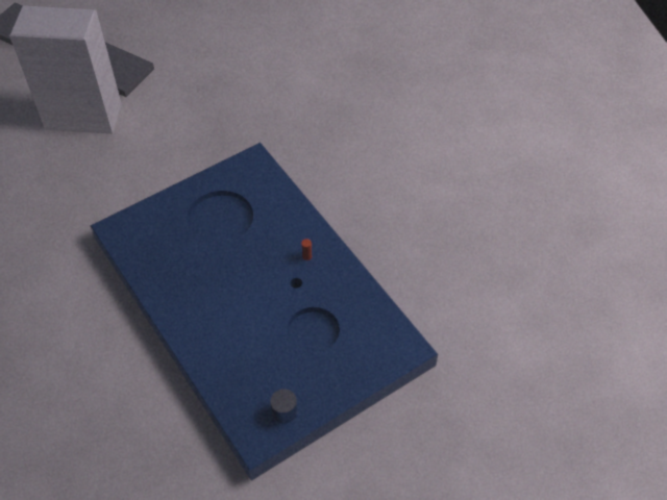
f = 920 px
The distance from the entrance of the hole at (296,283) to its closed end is 0.7 cm.
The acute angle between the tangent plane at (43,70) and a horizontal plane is 90 deg.
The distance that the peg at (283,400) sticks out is 1.1 cm.
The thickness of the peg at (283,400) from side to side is 1.1 cm.
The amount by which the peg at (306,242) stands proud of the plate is 1.2 cm.
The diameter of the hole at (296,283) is 0.6 cm.
